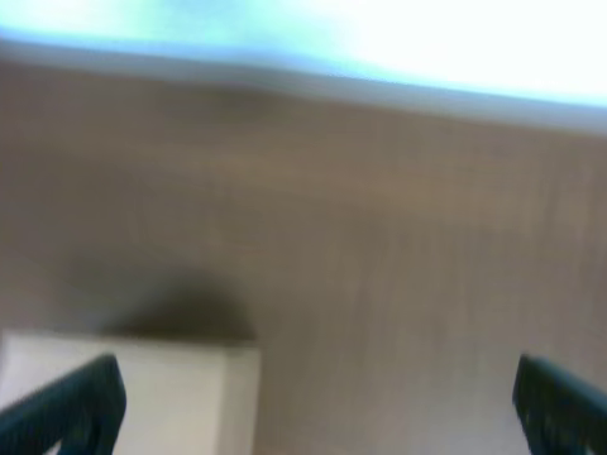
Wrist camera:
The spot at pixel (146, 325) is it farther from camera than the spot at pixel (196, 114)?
no

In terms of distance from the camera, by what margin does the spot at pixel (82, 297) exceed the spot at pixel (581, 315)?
The range offset of the spot at pixel (82, 297) beyond the spot at pixel (581, 315) is 9.9 cm.

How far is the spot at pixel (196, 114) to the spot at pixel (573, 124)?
Between the spot at pixel (196, 114) and the spot at pixel (573, 124), the distance is 44.6 cm.

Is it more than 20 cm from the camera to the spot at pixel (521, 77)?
yes

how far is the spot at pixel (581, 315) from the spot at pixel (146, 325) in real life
The actual distance between the spot at pixel (146, 325) and the spot at pixel (581, 315) is close to 44.2 cm.

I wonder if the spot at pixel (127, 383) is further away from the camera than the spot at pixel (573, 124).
no

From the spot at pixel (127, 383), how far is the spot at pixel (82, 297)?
The segment joining the spot at pixel (127, 383) and the spot at pixel (82, 297) has a length of 18.6 cm.

